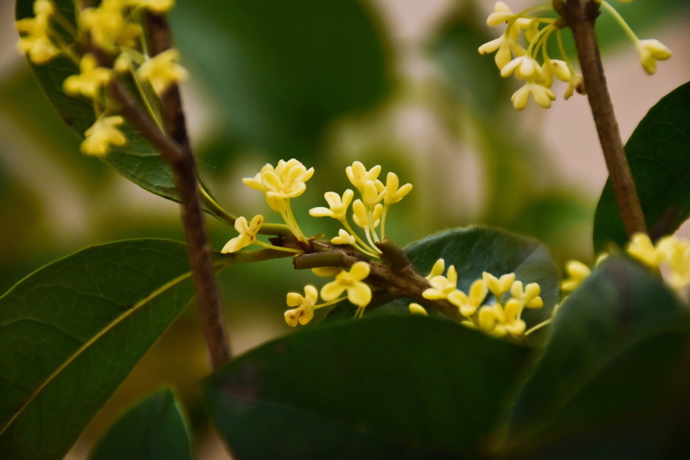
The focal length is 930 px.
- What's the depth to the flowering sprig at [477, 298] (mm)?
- about 140mm
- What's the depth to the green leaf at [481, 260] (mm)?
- about 172mm
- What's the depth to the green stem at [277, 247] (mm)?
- about 155mm
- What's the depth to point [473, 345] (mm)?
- about 128mm
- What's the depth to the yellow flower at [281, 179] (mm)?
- about 156mm
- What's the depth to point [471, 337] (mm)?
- about 128mm
